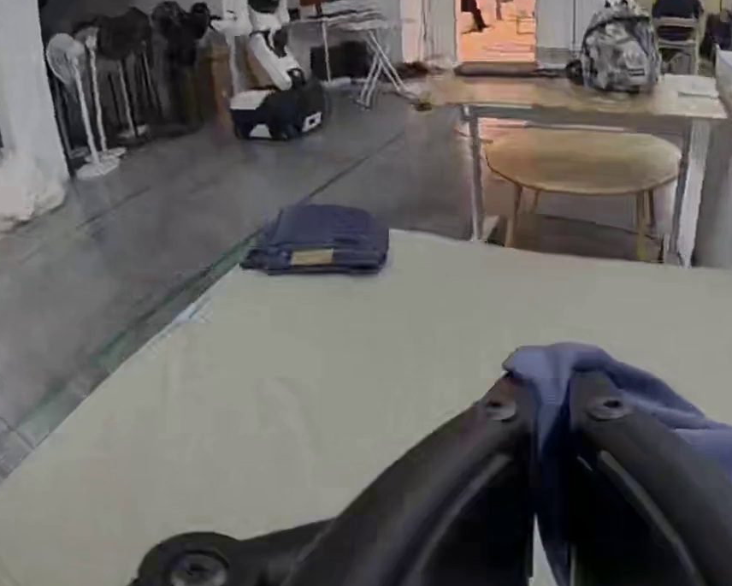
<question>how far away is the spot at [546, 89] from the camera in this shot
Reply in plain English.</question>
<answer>From the viewpoint of this photo, the spot at [546, 89] is 134.3 cm away.</answer>
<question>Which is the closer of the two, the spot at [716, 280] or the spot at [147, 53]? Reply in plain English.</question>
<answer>Comparing the spot at [716, 280] and the spot at [147, 53], the smaller distance from the camera belongs to the spot at [716, 280].</answer>
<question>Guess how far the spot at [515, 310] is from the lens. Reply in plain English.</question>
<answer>Looking through the camera, the spot at [515, 310] is about 78.0 cm away.</answer>
